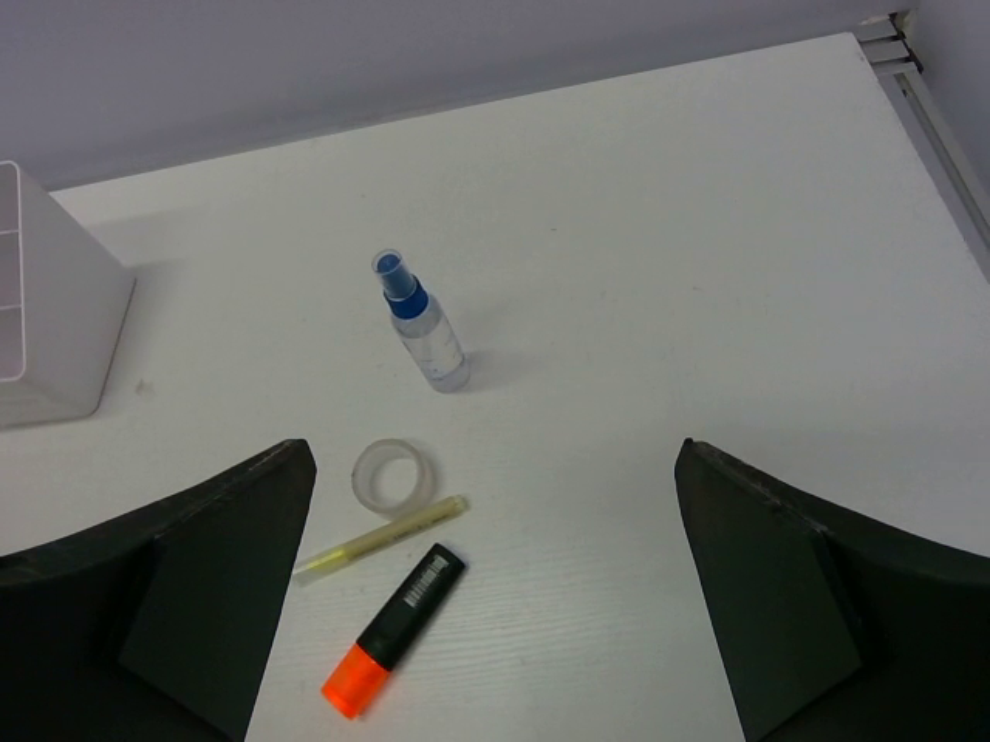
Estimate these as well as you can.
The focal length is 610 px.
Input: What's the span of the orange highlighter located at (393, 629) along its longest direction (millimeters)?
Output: 102 mm
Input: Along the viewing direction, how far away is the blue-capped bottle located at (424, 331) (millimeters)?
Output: 364 mm
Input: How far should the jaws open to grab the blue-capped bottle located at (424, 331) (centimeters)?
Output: 3.1 cm
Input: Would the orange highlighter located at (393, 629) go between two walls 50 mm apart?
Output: Yep
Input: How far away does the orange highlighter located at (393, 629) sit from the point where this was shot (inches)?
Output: 13.7 in
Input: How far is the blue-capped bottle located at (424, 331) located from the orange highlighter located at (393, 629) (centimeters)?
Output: 17.3 cm
